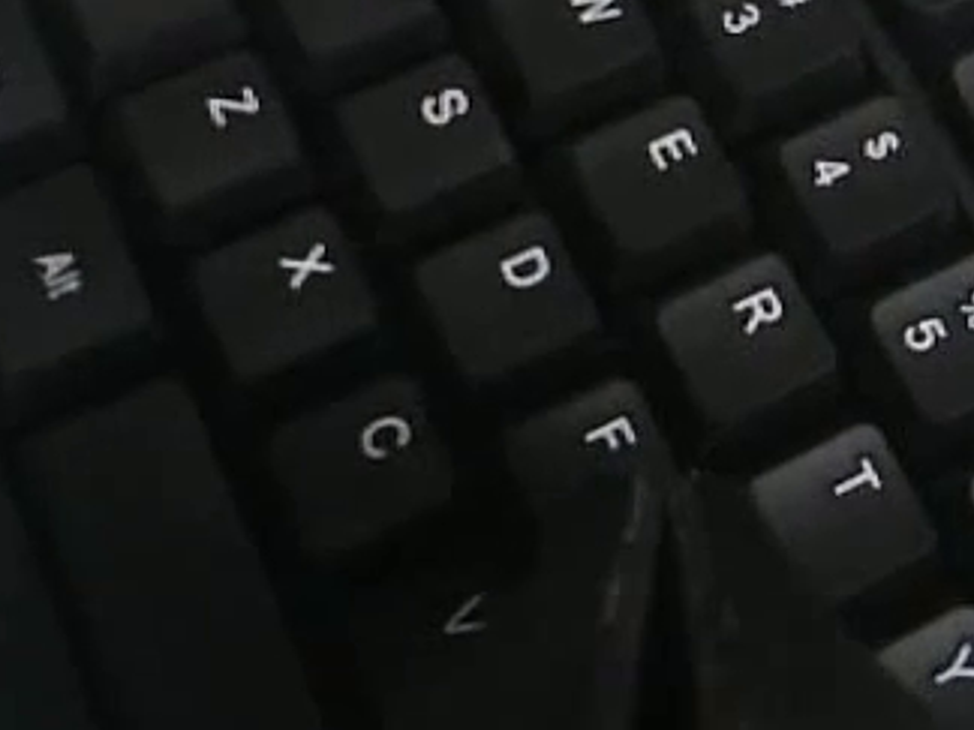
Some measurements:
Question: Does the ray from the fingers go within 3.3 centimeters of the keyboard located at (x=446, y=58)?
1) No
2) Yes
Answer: 1

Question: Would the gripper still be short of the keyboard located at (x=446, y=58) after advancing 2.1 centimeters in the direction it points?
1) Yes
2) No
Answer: 1

